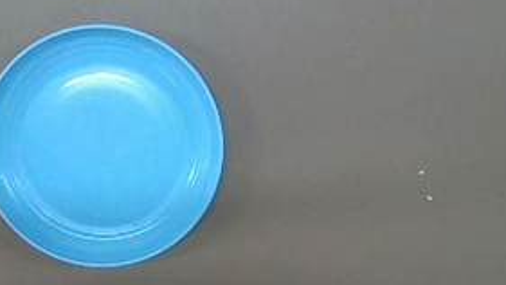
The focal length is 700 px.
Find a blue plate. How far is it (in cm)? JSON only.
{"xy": [99, 128], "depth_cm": 58.0}
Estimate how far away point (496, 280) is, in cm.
61.8
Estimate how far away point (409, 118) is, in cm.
58.8
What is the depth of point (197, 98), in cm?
56.6
